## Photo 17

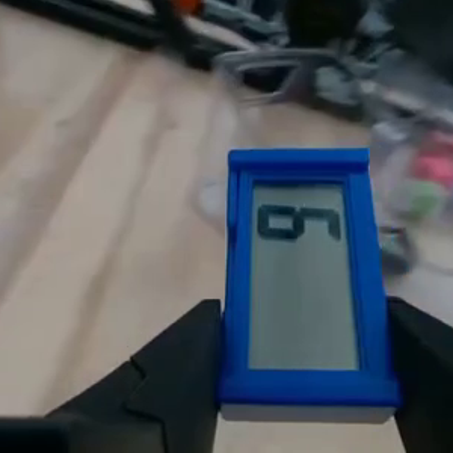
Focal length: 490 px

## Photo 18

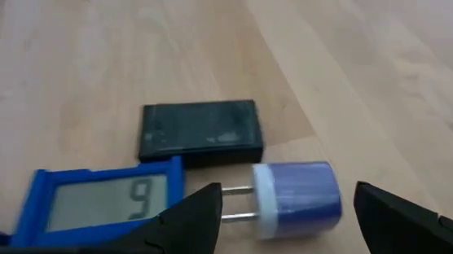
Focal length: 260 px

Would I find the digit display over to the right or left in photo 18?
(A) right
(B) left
(B)
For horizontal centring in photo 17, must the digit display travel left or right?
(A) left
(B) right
(A)
